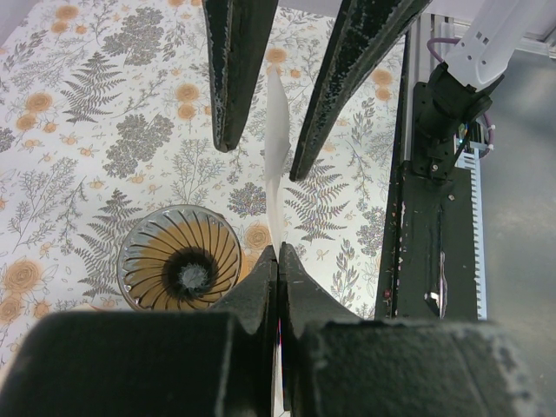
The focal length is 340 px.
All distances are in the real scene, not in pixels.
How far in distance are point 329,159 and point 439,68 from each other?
20.2 centimetres

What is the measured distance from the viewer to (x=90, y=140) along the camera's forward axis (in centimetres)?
53.2

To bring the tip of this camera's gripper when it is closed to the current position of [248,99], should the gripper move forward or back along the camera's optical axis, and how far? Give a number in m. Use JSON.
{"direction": "back", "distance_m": 0.039}

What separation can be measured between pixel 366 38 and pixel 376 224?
45.6 centimetres

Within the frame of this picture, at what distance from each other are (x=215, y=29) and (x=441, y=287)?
0.483 meters

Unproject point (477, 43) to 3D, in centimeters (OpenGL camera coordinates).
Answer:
(23.4, 20.1, -40.6)

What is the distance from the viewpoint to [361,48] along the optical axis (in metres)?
0.079

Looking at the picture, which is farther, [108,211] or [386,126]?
[386,126]

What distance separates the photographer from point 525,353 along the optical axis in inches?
17.69

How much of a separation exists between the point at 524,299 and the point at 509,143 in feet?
0.891

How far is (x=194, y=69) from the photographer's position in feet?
1.990

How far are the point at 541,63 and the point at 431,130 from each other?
1.133 feet

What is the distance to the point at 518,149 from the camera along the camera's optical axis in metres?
0.586

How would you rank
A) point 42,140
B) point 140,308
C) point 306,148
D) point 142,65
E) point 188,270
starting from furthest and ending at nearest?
1. point 142,65
2. point 42,140
3. point 188,270
4. point 140,308
5. point 306,148

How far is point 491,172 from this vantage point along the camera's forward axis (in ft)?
1.847

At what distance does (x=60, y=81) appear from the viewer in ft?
1.880

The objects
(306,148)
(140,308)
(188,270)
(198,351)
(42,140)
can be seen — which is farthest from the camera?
(42,140)

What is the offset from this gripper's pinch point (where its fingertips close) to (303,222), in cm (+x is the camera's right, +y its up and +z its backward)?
(3.2, 0.0, -35.5)

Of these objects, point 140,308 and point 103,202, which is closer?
point 140,308

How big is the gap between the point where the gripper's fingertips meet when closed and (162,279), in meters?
0.231

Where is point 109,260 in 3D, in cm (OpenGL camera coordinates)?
(-23.6, -6.9, -46.0)

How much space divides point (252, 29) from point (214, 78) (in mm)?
17

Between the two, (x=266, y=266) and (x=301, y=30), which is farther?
(x=301, y=30)

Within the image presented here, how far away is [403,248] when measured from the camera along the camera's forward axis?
0.498 metres

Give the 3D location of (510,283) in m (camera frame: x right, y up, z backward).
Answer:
(0.328, -0.107, -0.487)

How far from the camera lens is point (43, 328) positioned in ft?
0.109

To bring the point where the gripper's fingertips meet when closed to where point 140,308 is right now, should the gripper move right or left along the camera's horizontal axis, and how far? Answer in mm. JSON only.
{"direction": "left", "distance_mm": 118}
